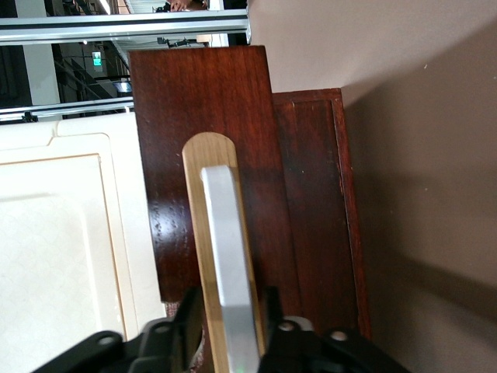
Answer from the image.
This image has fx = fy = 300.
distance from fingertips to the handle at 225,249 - 37 mm
